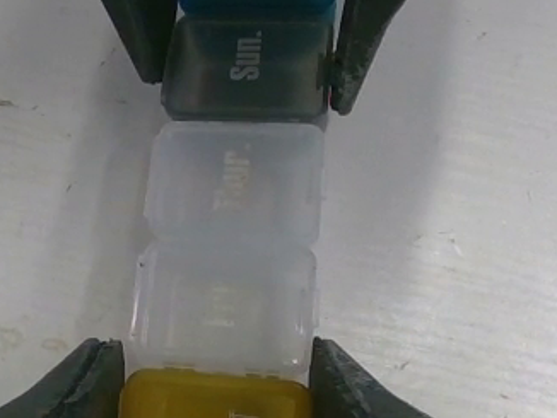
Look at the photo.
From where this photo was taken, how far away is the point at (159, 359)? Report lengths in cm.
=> ~13.6 centimetres
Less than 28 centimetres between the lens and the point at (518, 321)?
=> Yes
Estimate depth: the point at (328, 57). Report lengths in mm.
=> ~157 millimetres
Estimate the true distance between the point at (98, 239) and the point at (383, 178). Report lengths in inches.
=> ~3.0 inches
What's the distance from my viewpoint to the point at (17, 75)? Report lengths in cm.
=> ~19.0 centimetres
